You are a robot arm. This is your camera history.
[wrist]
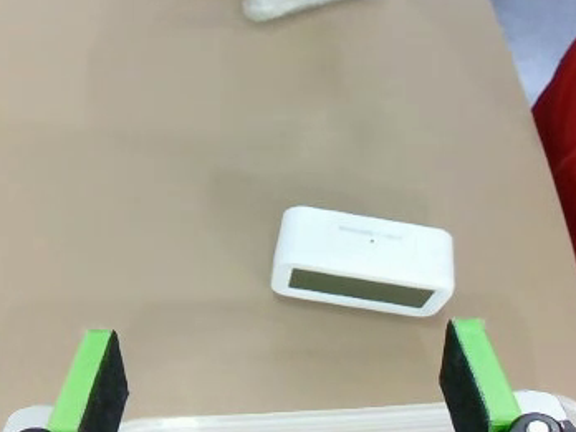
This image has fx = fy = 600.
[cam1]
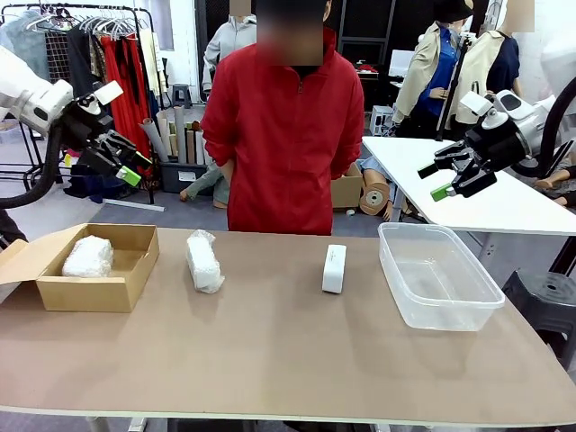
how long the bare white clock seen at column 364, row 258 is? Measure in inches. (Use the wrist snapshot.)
5.3
